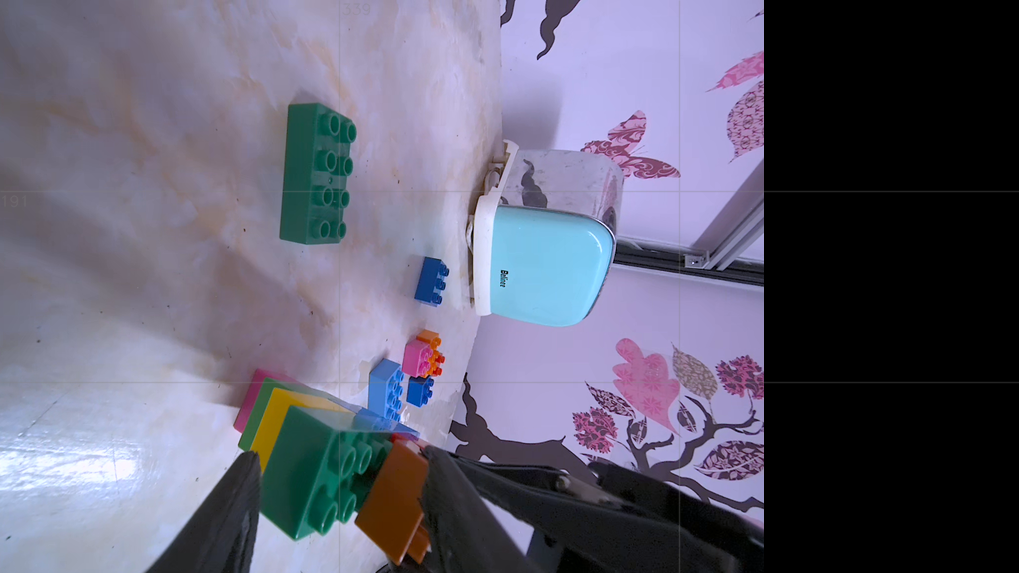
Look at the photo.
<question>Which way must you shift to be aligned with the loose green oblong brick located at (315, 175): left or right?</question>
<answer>left</answer>
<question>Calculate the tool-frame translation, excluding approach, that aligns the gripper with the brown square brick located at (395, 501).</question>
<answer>right: 2.0 cm, then down: 2.7 cm</answer>
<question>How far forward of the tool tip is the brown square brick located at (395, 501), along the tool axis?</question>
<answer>~0.9 cm</answer>
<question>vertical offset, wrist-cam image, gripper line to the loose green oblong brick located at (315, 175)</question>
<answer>up: 5.9 cm</answer>
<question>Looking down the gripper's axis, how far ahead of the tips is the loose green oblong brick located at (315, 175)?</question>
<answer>~10.5 cm</answer>
